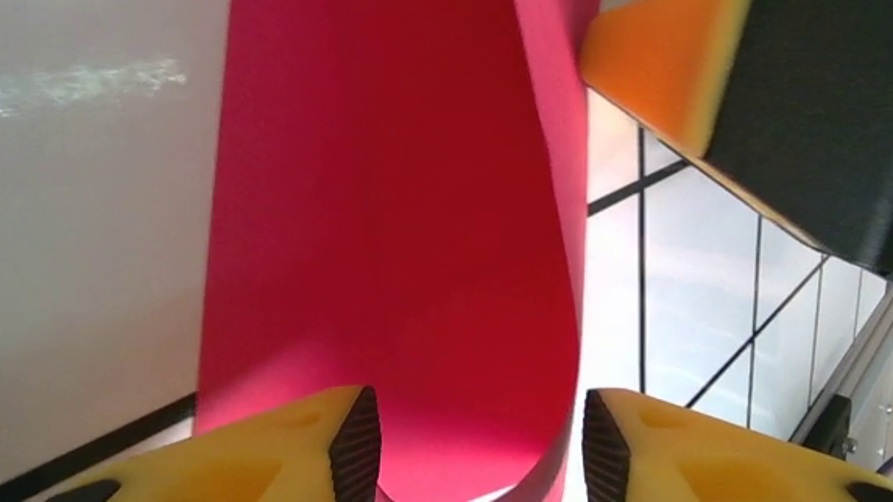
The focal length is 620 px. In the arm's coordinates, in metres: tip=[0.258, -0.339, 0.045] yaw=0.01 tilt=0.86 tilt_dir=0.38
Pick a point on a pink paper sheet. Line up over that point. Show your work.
Pink paper sheet: at (401, 206)
Going straight down, the gripper lands at: (350, 350)
Gap right in the image ≈ 0.011 m
Gap up in the image ≈ 0.026 m
Image right, in the arm's axes = (cos(yaw), sin(yaw)) = (cos(0.01), sin(0.01)) = (1.000, 0.010)
Image up, in the arm's axes = (-sin(yaw), cos(yaw)) = (-0.010, 1.000)
Move = gap right × image right + gap up × image up = 0.011 × (1.000, 0.010) + 0.026 × (-0.010, 1.000) = (0.011, 0.026) m
New position = tip + move = (0.258, -0.339) + (0.011, 0.026) = (0.269, -0.313) m
Length of the move = √(0.011² + 0.026²) = 0.028 m
Lined up before the move (within 0.02 m)? 0.028 ≥ 0.02, so no
